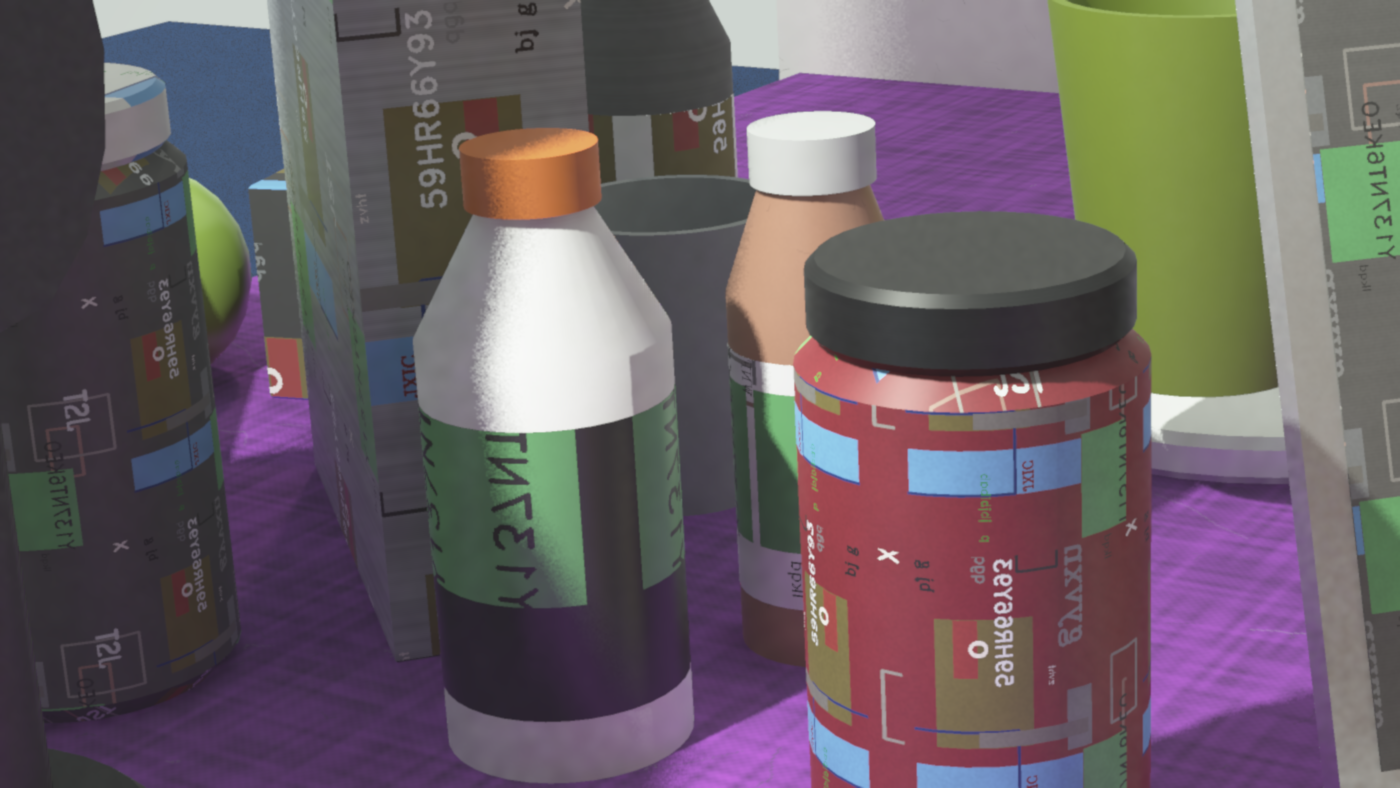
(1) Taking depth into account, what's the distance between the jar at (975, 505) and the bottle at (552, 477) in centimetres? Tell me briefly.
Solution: Looks like 12.8 cm.
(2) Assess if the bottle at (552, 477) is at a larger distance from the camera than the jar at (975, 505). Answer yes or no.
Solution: Yes
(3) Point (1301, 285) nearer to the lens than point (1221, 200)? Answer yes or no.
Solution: Yes
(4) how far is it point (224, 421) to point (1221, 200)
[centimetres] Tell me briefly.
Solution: Looks like 34.0 cm.
